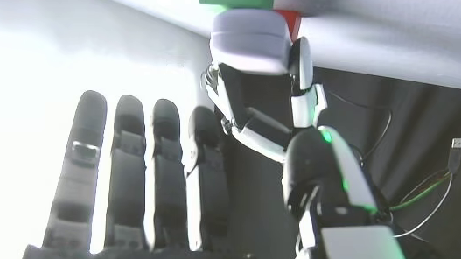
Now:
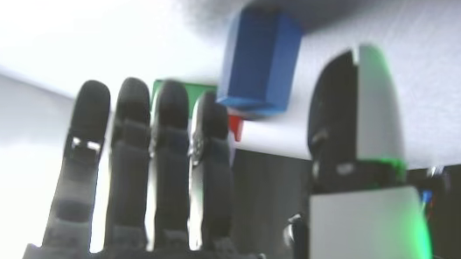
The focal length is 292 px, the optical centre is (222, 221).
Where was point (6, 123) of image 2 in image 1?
[69, 31]
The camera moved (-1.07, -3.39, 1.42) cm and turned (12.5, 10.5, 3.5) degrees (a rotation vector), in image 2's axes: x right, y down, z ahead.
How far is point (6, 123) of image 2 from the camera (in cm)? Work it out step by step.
Match in image 1: (69, 31)
Lens distortion: too large to triangulate
Depth ≈ 43.0 cm
